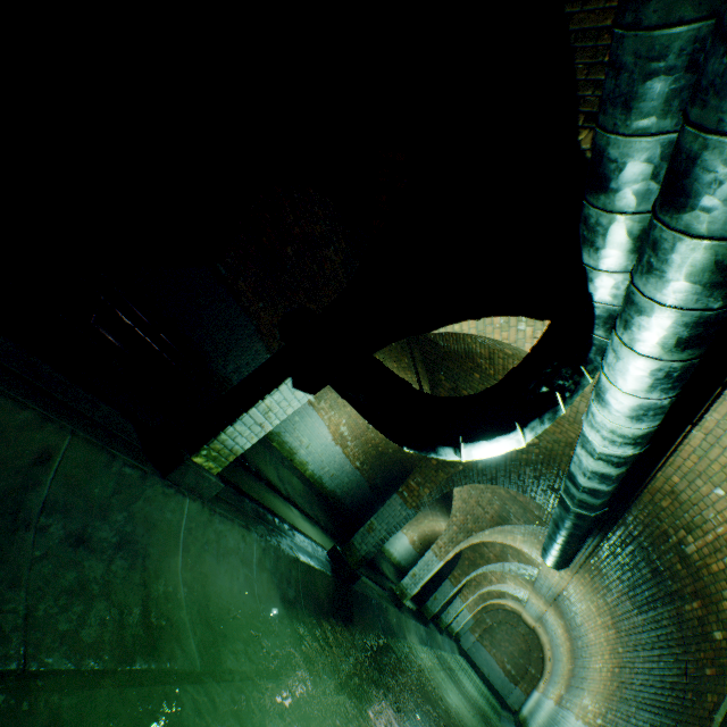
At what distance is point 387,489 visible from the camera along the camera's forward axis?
1794 cm

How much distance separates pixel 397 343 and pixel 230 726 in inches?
289

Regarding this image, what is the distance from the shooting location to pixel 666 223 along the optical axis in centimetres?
206

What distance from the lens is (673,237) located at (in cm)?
205

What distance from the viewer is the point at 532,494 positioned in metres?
8.27

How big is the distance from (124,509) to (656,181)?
4.25 meters

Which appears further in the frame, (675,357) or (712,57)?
(675,357)

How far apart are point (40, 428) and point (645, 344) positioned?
13.4 feet

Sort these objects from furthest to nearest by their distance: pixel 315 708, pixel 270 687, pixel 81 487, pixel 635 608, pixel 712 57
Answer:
1. pixel 635 608
2. pixel 315 708
3. pixel 270 687
4. pixel 81 487
5. pixel 712 57

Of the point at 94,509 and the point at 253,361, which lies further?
the point at 253,361

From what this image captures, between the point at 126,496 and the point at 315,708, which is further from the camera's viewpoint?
the point at 315,708

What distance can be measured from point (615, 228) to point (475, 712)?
55.2 ft

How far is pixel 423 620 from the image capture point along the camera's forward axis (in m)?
14.4

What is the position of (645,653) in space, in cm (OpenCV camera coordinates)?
(522, 536, 672)

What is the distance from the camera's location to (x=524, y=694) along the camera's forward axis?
2273 centimetres

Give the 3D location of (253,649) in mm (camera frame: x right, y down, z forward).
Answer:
(-967, 2519, 3205)

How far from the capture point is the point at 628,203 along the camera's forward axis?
2.46m

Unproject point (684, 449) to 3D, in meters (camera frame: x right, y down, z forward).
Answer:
(3.75, 1.00, 4.25)

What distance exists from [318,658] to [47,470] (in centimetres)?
374

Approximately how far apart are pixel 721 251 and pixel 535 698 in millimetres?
25741

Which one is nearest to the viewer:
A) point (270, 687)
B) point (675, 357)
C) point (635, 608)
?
point (675, 357)

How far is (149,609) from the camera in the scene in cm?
243

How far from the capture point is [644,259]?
2.31 meters
